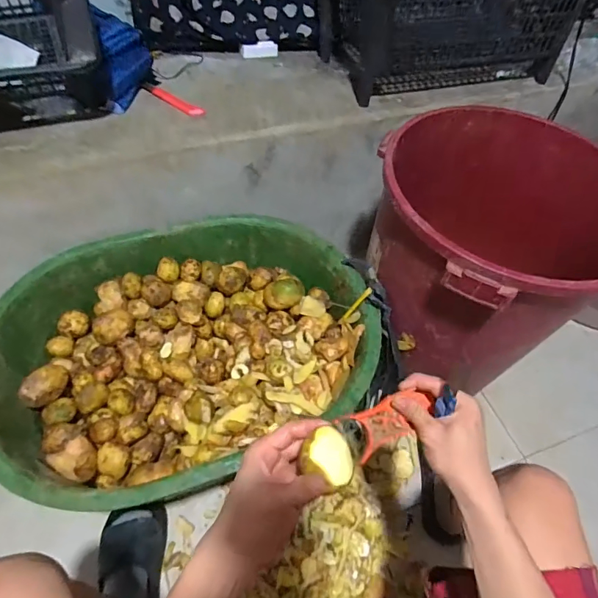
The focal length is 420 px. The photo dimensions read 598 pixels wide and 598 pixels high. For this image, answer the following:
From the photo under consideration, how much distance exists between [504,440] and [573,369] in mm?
504

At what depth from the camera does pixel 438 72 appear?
1.037 meters

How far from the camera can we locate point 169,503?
0.849 metres

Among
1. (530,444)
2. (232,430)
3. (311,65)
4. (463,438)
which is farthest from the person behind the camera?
(311,65)

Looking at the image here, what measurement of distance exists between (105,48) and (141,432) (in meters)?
0.803

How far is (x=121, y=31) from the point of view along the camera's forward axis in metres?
0.951

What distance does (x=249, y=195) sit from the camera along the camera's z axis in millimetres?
1001

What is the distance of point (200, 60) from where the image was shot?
1051 millimetres

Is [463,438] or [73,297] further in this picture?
[73,297]

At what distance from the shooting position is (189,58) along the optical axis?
104.9 cm

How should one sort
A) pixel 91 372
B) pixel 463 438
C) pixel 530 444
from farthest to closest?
pixel 530 444
pixel 91 372
pixel 463 438

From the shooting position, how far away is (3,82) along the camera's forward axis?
2.350ft

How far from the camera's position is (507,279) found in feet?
1.875

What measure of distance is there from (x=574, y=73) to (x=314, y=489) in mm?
1320

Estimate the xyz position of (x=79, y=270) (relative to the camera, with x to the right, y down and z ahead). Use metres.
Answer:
(-0.448, -0.058, 0.857)

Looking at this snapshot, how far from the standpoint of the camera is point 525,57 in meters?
1.059

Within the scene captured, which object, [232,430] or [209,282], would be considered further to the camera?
[209,282]

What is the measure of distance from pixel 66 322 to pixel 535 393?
1.088 meters

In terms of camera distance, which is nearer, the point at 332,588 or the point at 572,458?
the point at 332,588

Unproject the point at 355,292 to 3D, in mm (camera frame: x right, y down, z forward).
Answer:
(116, -14, 857)

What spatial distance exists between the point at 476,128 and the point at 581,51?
0.655m

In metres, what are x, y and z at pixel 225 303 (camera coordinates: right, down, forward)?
(-0.164, 0.011, 0.932)

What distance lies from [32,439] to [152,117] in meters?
0.675
